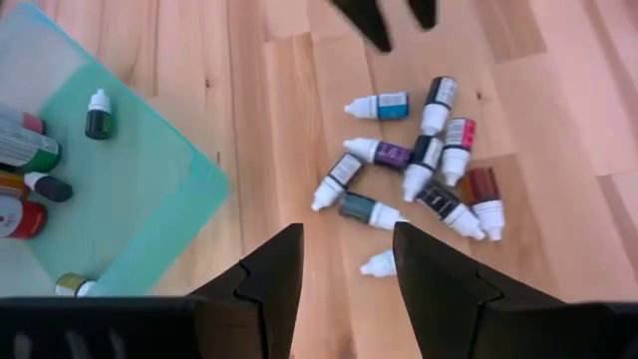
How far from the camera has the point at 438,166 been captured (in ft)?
0.763

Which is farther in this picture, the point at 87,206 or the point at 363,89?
the point at 87,206

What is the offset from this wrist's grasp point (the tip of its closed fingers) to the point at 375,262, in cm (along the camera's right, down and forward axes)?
(2.6, 3.5, 10.6)

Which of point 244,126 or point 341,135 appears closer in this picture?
point 341,135

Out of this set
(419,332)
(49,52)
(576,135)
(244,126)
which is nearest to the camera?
(419,332)

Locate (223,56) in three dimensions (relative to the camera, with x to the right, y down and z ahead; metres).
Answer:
(-0.092, -0.119, 0.303)

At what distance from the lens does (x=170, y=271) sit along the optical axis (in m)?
0.258

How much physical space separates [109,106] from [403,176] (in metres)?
0.276

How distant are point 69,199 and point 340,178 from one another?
25.6 centimetres

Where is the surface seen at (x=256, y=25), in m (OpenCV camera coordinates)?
(-0.061, -0.149, 0.304)

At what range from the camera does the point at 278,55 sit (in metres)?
0.290

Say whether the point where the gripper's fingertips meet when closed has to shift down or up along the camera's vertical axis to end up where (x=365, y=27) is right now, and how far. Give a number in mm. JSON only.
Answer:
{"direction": "up", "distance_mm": 101}

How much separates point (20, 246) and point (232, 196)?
208 mm

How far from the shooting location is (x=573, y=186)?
215mm

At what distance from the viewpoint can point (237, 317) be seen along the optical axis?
0.155 feet

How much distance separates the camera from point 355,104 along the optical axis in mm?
248

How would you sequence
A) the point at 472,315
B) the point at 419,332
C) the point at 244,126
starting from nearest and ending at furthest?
1. the point at 472,315
2. the point at 419,332
3. the point at 244,126

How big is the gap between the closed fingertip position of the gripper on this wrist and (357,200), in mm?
116

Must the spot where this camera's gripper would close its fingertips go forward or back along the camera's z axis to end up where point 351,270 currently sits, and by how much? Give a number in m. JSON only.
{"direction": "forward", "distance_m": 0.121}

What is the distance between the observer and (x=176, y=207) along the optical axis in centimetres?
21.5

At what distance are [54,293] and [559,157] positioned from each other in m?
0.413

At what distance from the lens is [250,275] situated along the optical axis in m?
0.068

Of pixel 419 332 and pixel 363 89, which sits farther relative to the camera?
pixel 363 89

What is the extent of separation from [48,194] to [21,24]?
0.154m

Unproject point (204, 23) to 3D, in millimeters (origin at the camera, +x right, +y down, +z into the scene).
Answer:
(-115, -158, 318)

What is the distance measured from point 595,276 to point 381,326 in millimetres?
138

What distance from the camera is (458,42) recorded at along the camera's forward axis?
259 mm
